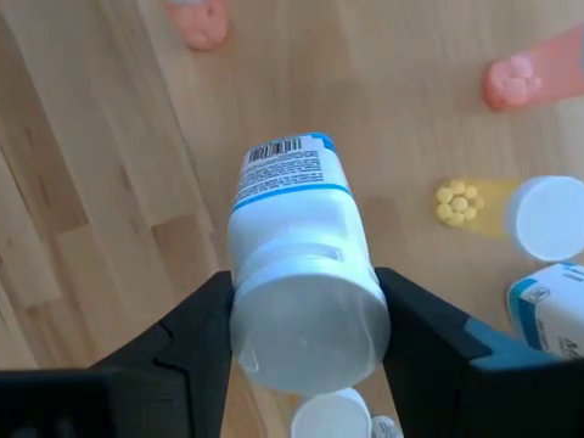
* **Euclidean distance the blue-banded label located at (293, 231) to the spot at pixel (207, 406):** 43 millimeters
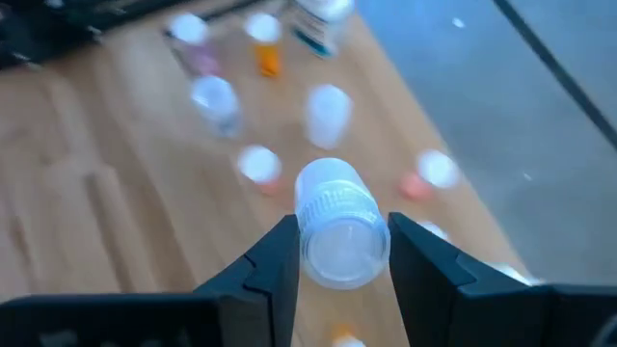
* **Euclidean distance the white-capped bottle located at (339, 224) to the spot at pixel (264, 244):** 27 millimeters
